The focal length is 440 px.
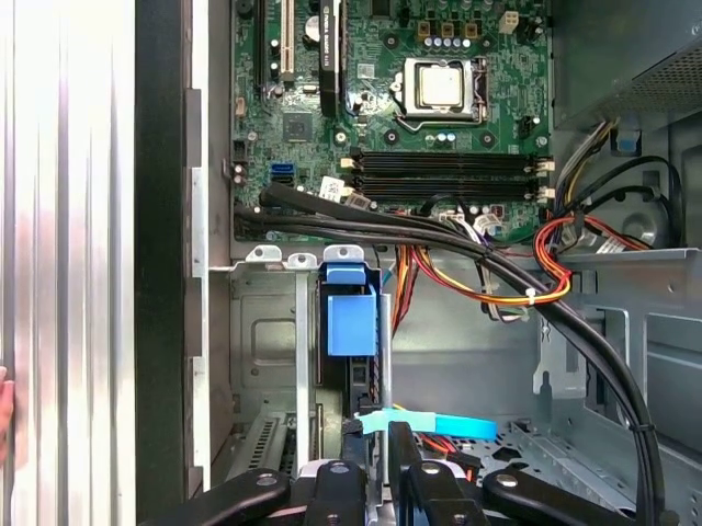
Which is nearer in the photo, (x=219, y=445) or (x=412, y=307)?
(x=219, y=445)

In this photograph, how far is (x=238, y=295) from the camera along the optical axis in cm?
33.6

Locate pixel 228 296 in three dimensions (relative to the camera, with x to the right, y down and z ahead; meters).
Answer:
(-0.094, 0.021, 0.332)

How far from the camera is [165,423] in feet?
0.545

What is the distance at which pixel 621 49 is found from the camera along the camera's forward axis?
268mm

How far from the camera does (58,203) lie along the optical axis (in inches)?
13.09

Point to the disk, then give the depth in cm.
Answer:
(351, 317), 18.7 cm

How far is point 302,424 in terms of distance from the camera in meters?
0.190

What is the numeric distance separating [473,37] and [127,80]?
0.894 ft

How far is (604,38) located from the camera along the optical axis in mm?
284

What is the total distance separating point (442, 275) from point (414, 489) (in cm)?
17.8

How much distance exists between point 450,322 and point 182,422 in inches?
9.20

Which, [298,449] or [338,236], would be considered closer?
[298,449]

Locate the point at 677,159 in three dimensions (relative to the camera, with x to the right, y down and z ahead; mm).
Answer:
(265, -89, 348)

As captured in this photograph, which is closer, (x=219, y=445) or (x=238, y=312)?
(x=219, y=445)

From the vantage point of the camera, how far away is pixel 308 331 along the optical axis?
0.192 m

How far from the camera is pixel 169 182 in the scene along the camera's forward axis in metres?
0.167
